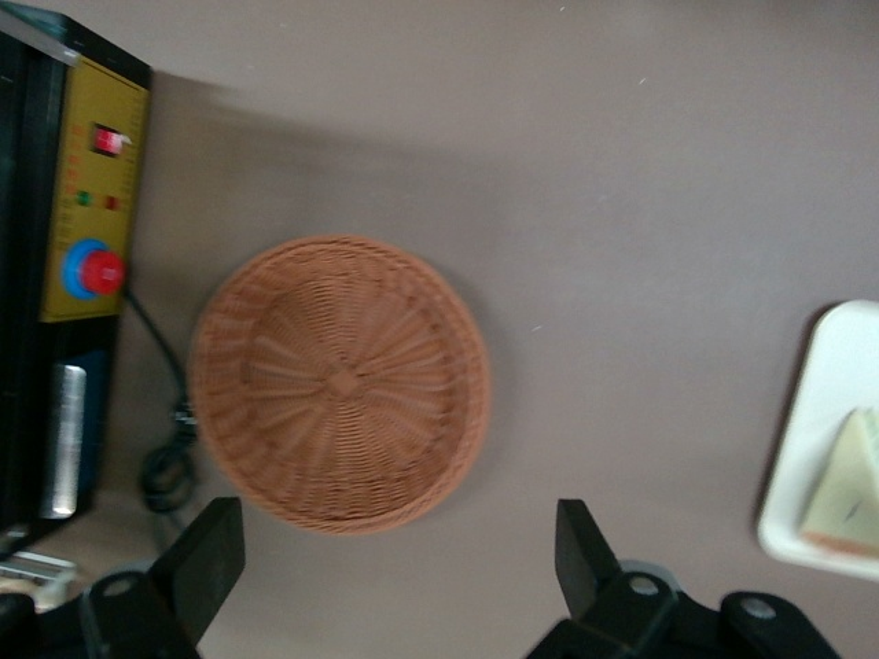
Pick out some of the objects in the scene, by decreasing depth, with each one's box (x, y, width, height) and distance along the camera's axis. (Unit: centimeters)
1. round wicker basket: [190, 236, 300, 298], 54.9 cm
2. cheese wedge: [801, 409, 78, 148], 52.9 cm
3. white tray: [758, 301, 121, 280], 51.7 cm
4. black yellow control box: [0, 1, 151, 555], 43.6 cm

